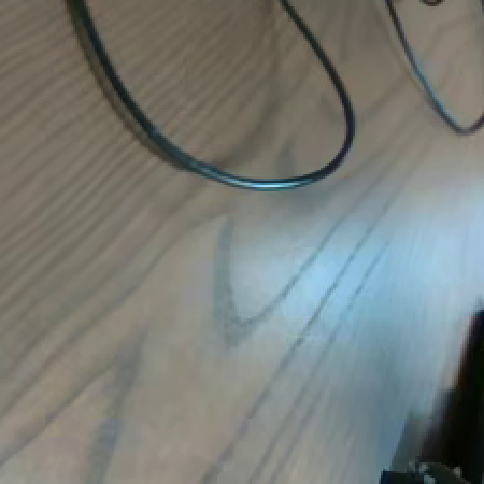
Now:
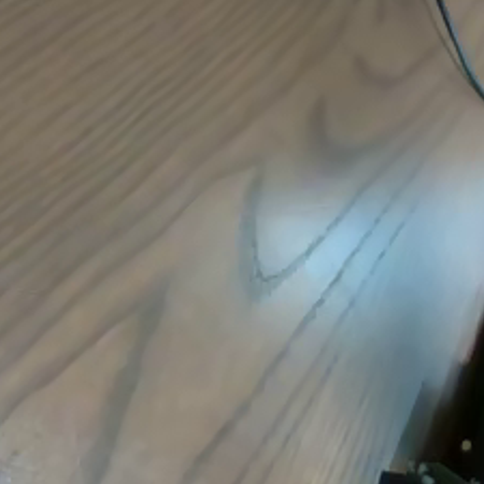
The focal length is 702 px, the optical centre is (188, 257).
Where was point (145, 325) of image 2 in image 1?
[123, 379]
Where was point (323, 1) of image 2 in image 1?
[286, 47]
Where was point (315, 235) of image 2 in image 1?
[290, 276]
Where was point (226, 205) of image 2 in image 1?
[199, 254]
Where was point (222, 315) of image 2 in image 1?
[200, 362]
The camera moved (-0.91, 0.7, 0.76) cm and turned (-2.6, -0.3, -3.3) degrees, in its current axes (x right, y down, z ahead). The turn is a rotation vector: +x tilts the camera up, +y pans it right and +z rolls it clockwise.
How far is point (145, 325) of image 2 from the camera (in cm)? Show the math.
In image 1: (123, 379)
Lens distortion: small
With the camera's turn undone = (123, 379) rotated by (2.6, 0.3, 3.3) degrees = (121, 343)
Disparity in x = 121 − 145 = -24 px
Pixels from centre = 121 − 188 = -67 px
Depth = (focal length × move right − pixels from centre × move ahead) ÷ disparity = (702 × (-0.91) − (-67) × 0.76) ÷ (-24) = (-638.82 − (-50.92)) ÷ (-24) = -587.9 ÷ (-24) = 24.5 cm
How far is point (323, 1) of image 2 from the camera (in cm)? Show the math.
In image 1: (286, 47)
Lens distortion: small
With the camera's turn undone = (286, 47) rotated by (2.6, 0.3, 3.3) degrees = (304, 18)
Disparity in x = 304 − 323 = -19 px
Pixels from centre = 304 − 188 = 116 px
Depth = (focal length × move right − pixels from centre × move ahead) ÷ disparity = (702 × (-0.91) − 116 × 0.76) ÷ (-19) = (-638.82 − 88.16) ÷ (-19) = -726.98 ÷ (-19) = 38.3 cm
